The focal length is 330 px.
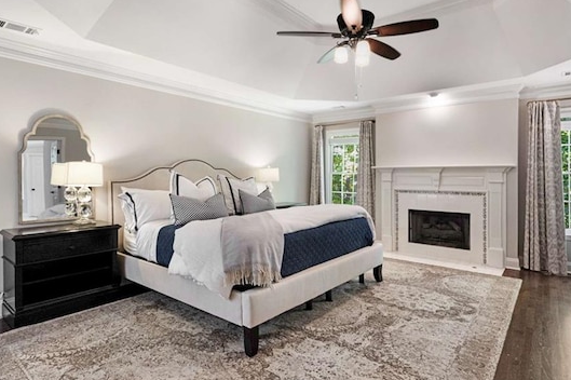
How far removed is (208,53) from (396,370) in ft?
11.8

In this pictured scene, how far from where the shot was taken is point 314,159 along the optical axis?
658 cm

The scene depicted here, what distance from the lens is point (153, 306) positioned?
3293 mm

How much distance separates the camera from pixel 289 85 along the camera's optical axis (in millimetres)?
4993

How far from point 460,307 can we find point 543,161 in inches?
99.0

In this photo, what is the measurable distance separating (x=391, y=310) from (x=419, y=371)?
3.17 feet

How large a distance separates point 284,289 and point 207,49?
9.13 ft

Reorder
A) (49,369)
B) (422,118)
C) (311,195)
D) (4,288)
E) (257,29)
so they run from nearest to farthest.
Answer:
1. (49,369)
2. (4,288)
3. (257,29)
4. (422,118)
5. (311,195)

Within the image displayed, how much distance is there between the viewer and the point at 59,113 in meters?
3.48

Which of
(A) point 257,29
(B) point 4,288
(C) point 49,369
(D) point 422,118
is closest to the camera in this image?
(C) point 49,369

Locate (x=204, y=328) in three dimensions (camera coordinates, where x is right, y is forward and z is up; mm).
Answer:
(-662, 2768, -1145)

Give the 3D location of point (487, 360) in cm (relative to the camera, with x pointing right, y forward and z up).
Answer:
(138, 217, -116)

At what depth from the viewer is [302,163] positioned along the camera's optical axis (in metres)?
6.61

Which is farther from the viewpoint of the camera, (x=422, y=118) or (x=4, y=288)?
(x=422, y=118)

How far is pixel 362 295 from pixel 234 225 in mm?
1761

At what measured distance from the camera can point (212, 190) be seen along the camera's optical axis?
4.36m

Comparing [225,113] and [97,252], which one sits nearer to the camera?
[97,252]

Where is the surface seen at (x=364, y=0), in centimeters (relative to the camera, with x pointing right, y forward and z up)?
(83, 340, 198)

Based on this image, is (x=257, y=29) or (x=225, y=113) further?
(x=225, y=113)

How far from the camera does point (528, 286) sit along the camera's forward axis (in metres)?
3.65

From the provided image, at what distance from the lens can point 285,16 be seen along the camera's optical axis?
3694 mm

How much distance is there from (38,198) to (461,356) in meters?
3.98

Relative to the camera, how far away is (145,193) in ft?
12.1
